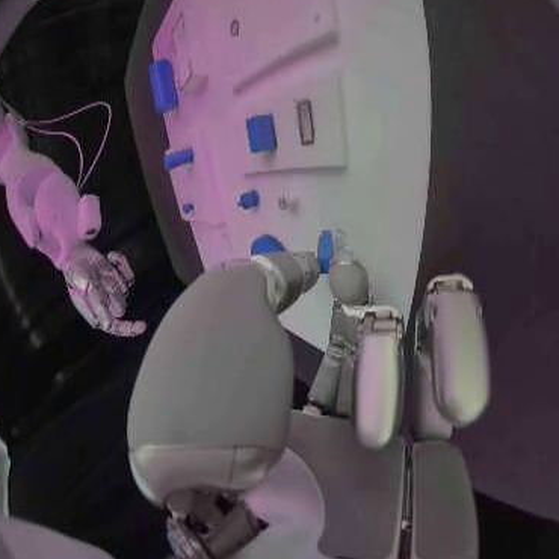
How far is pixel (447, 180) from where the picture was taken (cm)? 8
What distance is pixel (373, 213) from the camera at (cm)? 13
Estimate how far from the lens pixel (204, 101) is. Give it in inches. 8
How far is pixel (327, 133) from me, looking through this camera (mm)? 118
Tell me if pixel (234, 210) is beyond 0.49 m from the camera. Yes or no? No.
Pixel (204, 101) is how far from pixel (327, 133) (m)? 0.17
